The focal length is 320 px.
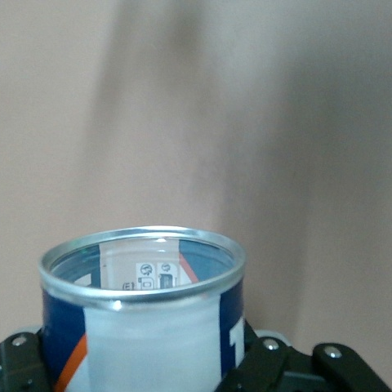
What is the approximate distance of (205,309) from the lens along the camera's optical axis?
9.0 cm

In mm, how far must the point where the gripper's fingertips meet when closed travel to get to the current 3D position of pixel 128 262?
38

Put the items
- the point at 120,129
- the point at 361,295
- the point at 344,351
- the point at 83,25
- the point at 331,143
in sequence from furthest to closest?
1. the point at 83,25
2. the point at 120,129
3. the point at 331,143
4. the point at 361,295
5. the point at 344,351

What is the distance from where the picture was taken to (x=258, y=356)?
0.11 metres

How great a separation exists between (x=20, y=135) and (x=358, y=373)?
0.39 metres

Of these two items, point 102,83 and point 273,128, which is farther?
point 102,83

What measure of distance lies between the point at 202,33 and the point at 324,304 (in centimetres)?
31.3

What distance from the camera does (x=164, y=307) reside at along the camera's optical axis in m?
0.08

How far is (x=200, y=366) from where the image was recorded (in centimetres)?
9.1

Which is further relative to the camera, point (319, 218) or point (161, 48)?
point (161, 48)

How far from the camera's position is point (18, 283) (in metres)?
0.34

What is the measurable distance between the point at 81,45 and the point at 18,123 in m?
0.12

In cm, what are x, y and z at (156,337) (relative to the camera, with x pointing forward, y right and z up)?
(8.4, -1.1, -3.8)

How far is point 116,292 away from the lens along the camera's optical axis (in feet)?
0.27

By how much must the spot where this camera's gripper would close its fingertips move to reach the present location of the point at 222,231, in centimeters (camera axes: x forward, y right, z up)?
(16.2, 4.9, 2.8)

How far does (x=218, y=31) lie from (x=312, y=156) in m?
0.17

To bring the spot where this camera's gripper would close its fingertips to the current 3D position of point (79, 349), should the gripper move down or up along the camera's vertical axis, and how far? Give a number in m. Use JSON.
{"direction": "up", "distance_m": 0.021}

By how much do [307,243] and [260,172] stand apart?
8.3 cm

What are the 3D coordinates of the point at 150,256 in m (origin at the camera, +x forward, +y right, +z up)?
(0.147, -0.021, -0.028)

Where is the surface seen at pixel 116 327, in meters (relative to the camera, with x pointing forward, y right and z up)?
(0.082, -0.021, -0.035)

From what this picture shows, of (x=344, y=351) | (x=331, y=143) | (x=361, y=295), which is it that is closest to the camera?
(x=344, y=351)

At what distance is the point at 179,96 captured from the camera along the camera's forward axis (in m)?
0.35

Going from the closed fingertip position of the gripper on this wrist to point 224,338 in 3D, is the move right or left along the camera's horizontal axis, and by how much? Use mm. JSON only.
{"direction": "right", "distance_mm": 31}

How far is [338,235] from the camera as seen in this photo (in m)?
0.31

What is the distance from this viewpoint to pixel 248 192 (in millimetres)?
327

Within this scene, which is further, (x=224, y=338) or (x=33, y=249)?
(x=33, y=249)

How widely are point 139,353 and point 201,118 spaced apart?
0.29 m
